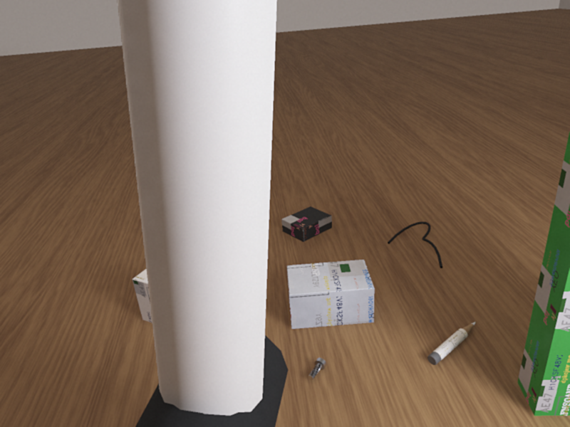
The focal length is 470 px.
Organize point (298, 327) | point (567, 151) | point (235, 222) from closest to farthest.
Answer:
point (235, 222), point (567, 151), point (298, 327)

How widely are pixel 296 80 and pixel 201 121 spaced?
89.80 inches

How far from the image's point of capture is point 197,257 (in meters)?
0.278

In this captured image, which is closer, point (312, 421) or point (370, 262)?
point (312, 421)

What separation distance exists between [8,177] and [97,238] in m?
0.598

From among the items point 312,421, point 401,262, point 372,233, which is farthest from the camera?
point 372,233

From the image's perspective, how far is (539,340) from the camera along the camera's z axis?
0.521 m

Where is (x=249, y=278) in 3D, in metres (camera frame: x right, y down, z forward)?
(-0.023, 0.042, 0.302)

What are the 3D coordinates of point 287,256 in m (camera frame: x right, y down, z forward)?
(0.005, 0.082, 0.893)

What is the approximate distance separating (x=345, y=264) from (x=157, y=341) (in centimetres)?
44.9

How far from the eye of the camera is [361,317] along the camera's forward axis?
701mm

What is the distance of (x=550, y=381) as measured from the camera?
51.7 centimetres

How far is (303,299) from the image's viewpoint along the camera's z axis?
2.240 ft

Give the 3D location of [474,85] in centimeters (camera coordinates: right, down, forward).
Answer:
(82.7, -55.9, 204.8)

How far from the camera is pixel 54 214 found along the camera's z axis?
1.141 meters

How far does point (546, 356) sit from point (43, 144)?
1703 mm

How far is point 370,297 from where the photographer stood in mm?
686

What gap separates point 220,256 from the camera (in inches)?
11.06

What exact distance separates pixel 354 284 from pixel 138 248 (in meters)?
0.486

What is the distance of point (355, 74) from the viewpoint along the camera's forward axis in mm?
2471

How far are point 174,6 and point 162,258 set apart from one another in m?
0.144

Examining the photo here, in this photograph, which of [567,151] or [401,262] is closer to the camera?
[567,151]
